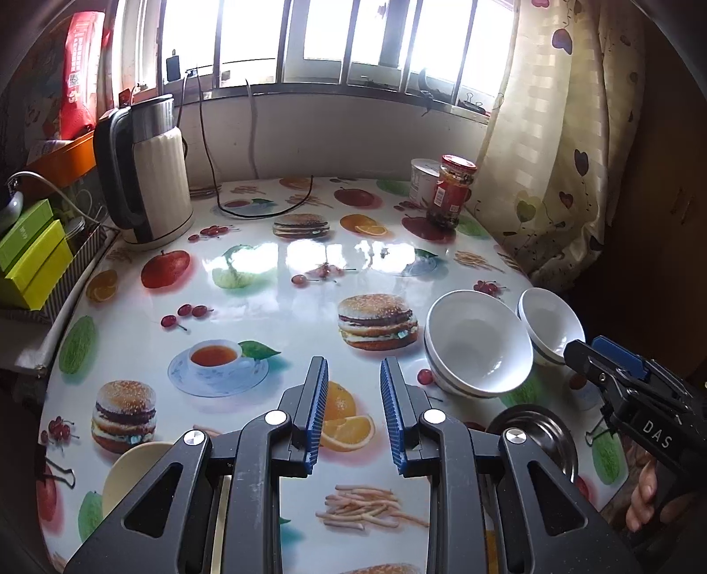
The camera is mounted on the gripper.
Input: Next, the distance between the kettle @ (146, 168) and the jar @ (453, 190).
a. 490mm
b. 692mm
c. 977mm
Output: a
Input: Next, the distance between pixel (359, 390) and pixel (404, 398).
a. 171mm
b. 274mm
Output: a
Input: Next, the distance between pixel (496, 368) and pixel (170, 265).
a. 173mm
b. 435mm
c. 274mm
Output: b
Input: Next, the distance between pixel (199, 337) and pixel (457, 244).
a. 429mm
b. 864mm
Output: a
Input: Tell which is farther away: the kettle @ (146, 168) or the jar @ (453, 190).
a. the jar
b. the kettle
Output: a
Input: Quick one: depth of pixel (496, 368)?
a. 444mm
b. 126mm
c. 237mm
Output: c
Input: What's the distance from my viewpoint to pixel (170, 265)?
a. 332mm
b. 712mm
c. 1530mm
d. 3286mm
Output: a
